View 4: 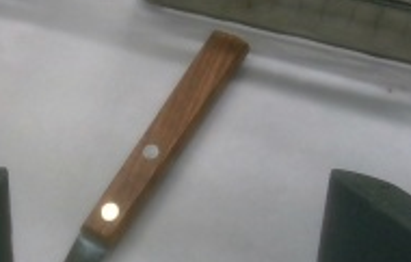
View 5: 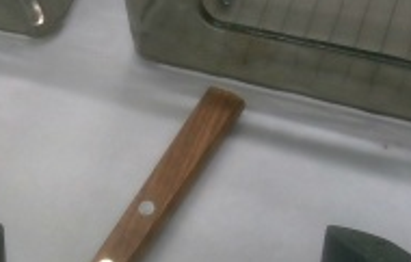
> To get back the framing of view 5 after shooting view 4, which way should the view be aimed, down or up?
Up.
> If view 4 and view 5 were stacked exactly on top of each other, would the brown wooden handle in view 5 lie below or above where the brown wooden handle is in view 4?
Below.
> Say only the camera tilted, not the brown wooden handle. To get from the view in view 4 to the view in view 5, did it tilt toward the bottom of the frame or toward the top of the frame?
Toward the top of the frame.
